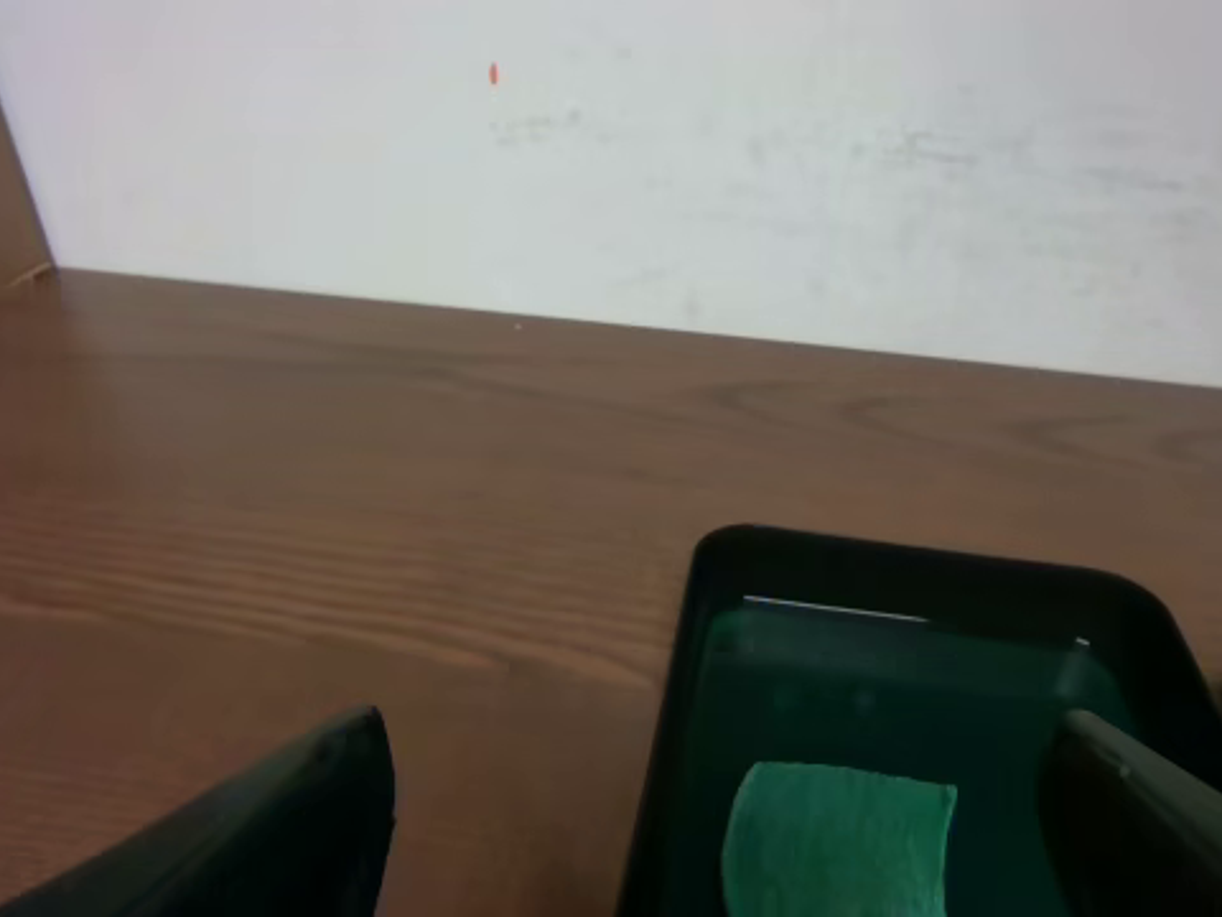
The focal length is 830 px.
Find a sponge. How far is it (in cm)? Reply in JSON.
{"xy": [833, 839], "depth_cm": 23.6}
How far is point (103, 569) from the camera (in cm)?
35.1
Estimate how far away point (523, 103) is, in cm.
54.6
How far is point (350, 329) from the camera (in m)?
0.58
